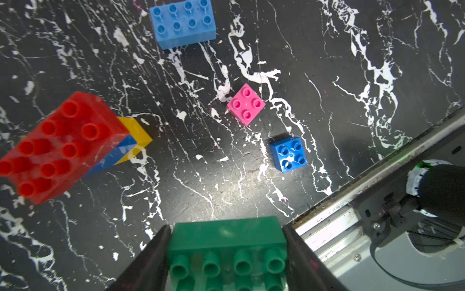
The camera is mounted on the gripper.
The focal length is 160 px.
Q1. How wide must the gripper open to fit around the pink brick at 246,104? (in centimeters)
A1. 3.2cm

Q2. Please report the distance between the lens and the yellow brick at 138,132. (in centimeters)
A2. 17.5cm

